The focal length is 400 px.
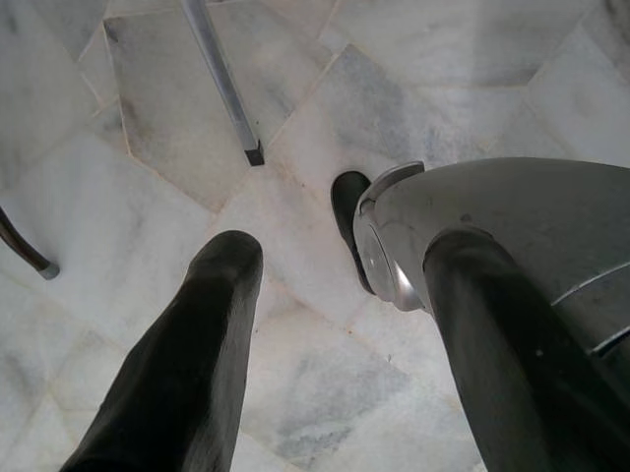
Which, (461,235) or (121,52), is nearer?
(461,235)

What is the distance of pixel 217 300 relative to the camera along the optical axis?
0.230ft

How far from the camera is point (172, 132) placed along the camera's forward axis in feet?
1.939

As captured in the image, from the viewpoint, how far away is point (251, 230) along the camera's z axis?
60.6 cm

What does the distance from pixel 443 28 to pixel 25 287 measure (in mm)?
756

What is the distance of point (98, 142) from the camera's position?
1.963 feet

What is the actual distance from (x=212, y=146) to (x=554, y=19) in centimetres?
51.7

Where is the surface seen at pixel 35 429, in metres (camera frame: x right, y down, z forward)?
(-0.478, 0.328, 0.670)

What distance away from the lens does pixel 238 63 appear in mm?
576

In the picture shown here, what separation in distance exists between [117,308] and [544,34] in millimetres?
756

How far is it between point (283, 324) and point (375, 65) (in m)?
0.413

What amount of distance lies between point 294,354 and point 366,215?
0.396 metres

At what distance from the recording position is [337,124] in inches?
22.91

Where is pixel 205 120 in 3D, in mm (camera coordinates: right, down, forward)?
(-166, -172, 587)

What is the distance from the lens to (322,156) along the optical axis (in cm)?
58.8

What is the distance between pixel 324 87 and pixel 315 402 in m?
0.488

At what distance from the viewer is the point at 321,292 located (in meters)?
0.613

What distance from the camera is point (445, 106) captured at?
1.880 ft

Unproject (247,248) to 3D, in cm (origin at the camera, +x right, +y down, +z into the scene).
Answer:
(-1.7, 0.3, 9.6)
